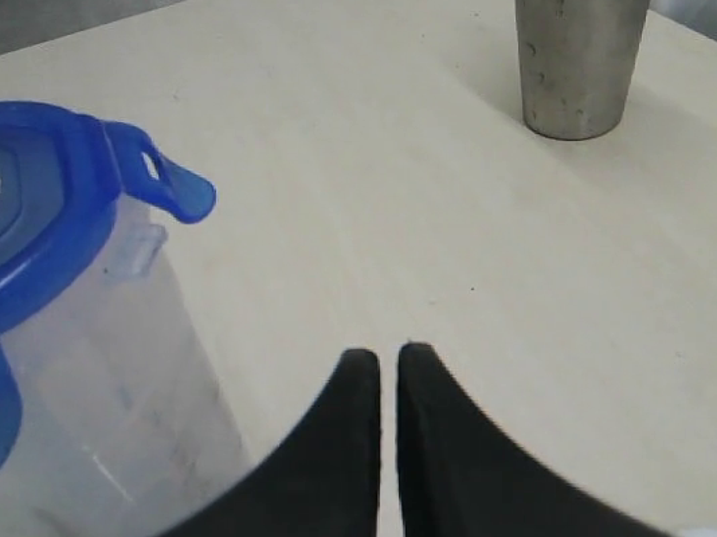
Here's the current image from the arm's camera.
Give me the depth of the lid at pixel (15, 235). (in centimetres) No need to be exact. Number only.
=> 13
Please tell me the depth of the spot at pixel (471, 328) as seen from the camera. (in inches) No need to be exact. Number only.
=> 13
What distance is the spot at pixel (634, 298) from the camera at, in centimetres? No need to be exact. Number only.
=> 33
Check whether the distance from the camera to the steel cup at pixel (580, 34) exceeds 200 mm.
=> yes
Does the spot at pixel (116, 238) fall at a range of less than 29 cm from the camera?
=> yes
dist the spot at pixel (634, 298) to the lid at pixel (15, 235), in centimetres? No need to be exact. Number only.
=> 29
